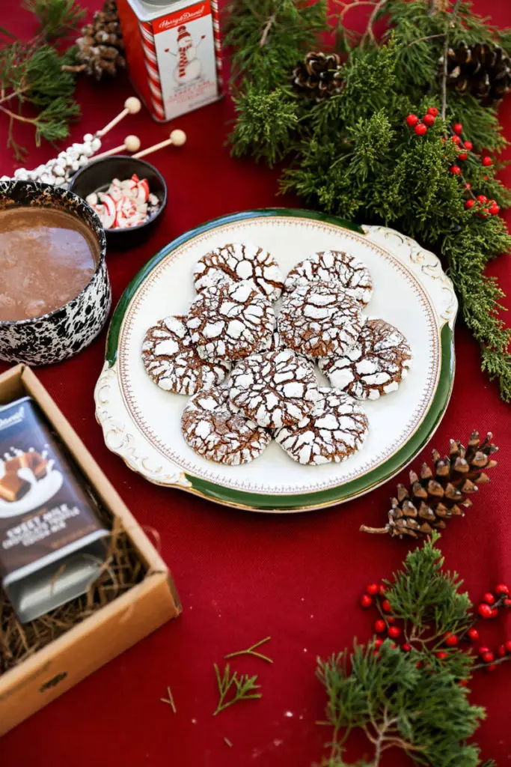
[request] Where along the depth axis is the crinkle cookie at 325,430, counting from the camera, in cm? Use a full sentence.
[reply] The distance between the camera and the crinkle cookie at 325,430 comes out to 74.0cm.
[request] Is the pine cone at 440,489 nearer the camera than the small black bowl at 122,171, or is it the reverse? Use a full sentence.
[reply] Of the pine cone at 440,489 and the small black bowl at 122,171, the shallower in depth is the pine cone.
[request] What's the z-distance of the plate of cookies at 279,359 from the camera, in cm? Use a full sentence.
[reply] In this image, the depth of the plate of cookies at 279,359 is roughly 76.6cm.
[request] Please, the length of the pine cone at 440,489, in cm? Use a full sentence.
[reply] The actual length of the pine cone at 440,489 is close to 11.0cm.
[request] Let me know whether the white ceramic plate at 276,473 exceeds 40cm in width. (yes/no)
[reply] No
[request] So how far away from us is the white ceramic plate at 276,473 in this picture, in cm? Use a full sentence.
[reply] From the lens, the white ceramic plate at 276,473 is about 73.8cm away.
